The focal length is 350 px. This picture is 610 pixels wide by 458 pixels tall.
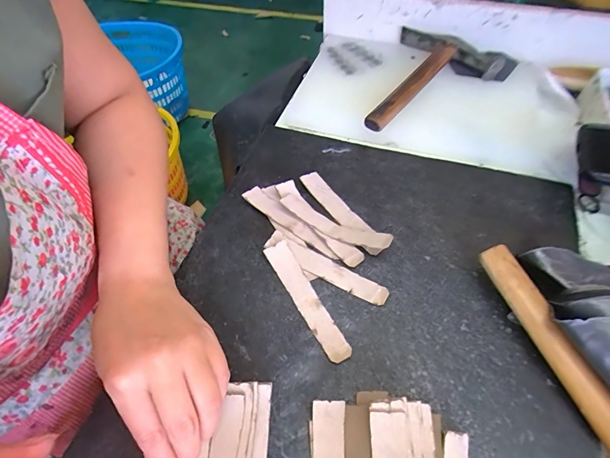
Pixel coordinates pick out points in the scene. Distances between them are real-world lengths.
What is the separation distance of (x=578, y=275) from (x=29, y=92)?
1.262 feet

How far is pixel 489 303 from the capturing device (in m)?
0.292

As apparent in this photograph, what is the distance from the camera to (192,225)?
42.3cm

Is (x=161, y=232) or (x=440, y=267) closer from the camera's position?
(x=161, y=232)

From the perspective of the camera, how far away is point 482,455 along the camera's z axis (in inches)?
9.13

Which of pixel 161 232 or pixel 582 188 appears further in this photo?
pixel 582 188

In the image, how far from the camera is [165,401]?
0.202m

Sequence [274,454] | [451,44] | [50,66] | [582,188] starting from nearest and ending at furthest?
[50,66] → [274,454] → [582,188] → [451,44]

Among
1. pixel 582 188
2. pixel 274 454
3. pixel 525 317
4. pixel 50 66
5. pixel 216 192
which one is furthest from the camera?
pixel 216 192

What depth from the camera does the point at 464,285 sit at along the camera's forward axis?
0.300 metres

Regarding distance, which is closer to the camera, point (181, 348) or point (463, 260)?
point (181, 348)

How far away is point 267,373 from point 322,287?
0.083 meters

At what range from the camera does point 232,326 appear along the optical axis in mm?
290

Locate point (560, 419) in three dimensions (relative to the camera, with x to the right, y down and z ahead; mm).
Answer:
(177, 132, 241)

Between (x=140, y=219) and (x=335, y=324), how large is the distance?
17.7 centimetres

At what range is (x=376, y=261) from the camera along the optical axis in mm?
321

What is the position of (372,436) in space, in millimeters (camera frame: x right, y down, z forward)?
(43, 130, 219)

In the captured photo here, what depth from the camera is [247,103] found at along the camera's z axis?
0.550 metres

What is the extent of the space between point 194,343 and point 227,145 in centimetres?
40.5

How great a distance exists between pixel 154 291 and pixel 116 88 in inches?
7.32

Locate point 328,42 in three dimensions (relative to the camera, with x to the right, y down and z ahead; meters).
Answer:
(0.036, -0.284, 0.530)

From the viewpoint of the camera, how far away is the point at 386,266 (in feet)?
1.042

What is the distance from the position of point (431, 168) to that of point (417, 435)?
0.861 feet
